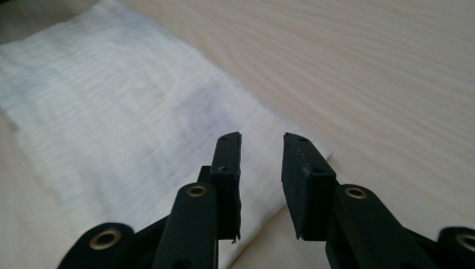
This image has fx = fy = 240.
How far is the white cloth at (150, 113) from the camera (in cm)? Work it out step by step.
Actual span ≈ 16.3 cm
Edge pixels: (69, 221), (197, 51)
Span in the image = √((197 − 69)² + (221 − 51)²) = 213 px
Distance = focal length × actual span / span in the image = 240 × 16.3 / 213 = 18.4 cm
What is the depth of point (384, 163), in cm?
15.4
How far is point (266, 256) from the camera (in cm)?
12.8
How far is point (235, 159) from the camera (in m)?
0.08
